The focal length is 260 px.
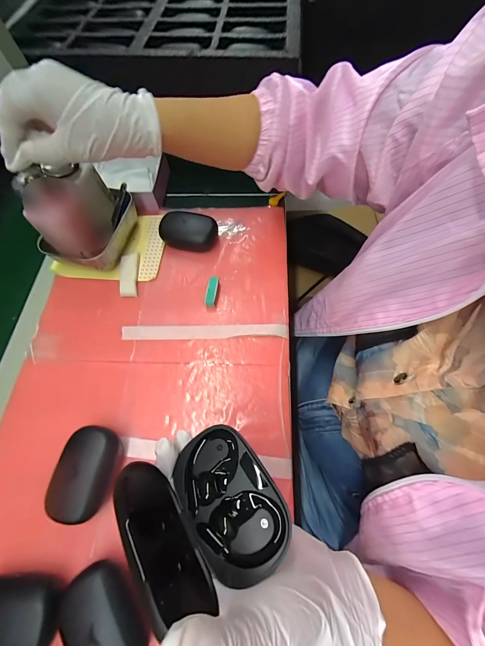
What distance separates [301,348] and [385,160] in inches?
11.87

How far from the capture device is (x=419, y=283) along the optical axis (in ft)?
0.663

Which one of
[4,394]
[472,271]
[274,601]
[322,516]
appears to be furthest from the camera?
[322,516]

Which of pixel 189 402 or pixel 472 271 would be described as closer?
pixel 472 271

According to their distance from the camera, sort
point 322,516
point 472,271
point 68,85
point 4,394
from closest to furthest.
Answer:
point 472,271 → point 68,85 → point 4,394 → point 322,516

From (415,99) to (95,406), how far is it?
0.431 metres

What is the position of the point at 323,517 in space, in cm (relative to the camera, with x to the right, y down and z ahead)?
(10.9, 26.4, 35.2)

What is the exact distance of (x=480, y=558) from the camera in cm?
14.4

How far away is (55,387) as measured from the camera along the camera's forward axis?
32.4cm

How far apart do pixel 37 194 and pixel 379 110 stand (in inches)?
14.01

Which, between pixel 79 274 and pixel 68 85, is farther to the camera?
pixel 79 274

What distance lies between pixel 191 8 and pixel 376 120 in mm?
380

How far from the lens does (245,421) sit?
0.299 m

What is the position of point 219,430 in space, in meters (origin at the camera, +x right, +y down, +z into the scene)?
(-0.017, 0.078, 0.189)

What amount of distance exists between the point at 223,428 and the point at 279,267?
0.266 m

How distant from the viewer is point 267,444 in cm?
29.1

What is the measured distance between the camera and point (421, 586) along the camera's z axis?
0.201 m

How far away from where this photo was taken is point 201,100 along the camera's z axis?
26.3 cm

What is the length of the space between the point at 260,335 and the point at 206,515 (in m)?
0.212

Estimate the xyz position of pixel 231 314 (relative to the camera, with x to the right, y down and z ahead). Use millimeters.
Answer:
(-15, -12, 354)

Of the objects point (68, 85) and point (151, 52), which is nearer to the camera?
point (68, 85)

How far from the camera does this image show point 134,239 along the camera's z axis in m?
0.406

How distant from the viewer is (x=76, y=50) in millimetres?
337
